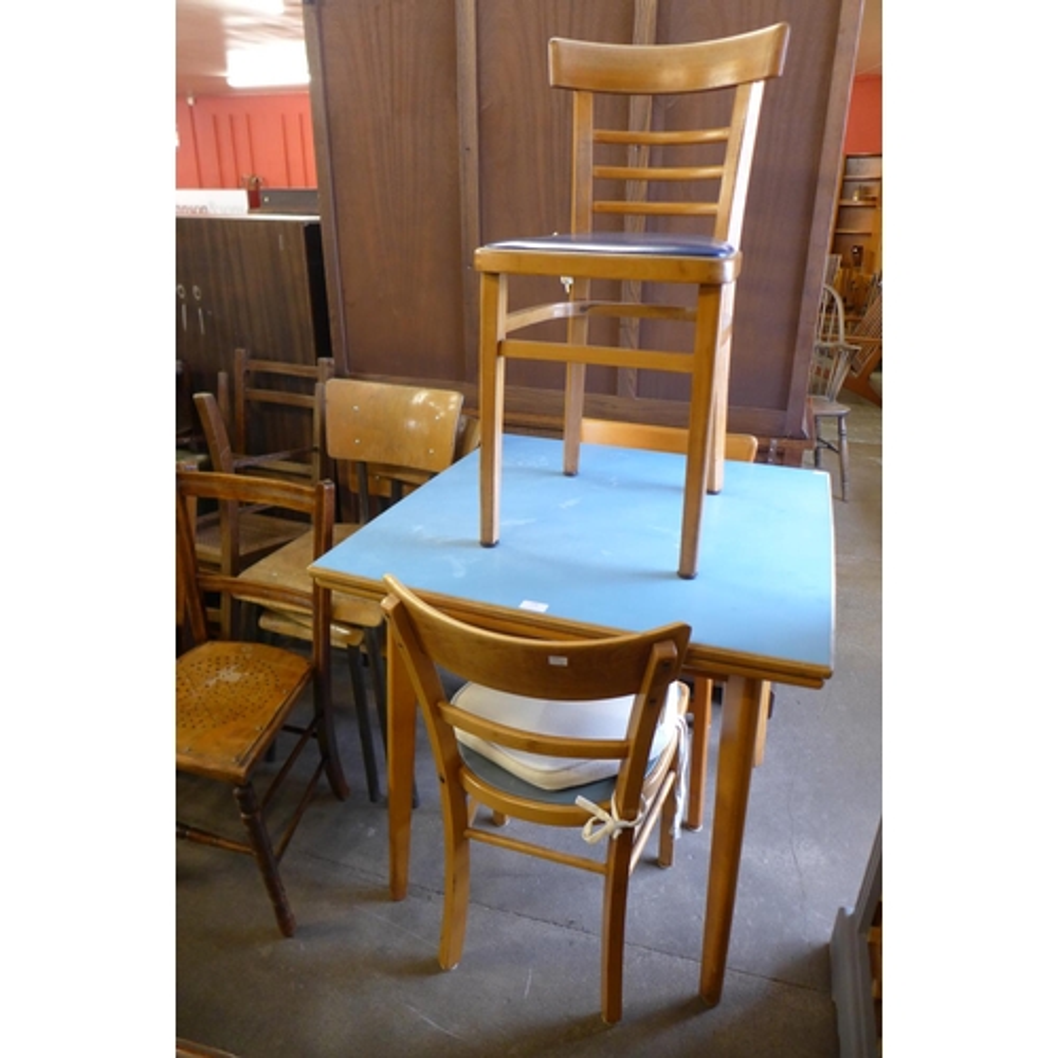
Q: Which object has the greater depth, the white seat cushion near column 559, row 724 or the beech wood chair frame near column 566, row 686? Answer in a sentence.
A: The white seat cushion is the more distant one.
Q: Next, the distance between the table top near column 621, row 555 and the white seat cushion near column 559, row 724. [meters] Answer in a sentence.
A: I'd say 0.29 m.
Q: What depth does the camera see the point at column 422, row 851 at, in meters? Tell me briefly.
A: About 2.02 m from the camera.
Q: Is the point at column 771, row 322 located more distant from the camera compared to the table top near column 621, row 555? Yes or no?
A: Yes
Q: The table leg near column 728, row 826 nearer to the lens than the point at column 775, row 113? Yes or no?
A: Yes
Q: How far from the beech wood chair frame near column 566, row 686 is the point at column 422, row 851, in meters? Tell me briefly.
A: Just about 0.89 m.
